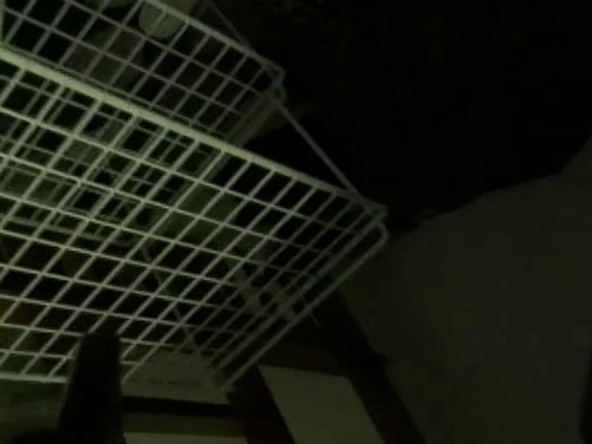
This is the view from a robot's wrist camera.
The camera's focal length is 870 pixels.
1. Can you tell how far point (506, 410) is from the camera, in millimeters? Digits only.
1431
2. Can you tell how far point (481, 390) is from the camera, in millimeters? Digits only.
1462
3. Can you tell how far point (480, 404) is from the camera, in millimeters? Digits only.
1458
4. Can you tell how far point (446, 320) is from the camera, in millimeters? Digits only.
1519
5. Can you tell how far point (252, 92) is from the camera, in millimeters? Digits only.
903
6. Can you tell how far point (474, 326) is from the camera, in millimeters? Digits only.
1481
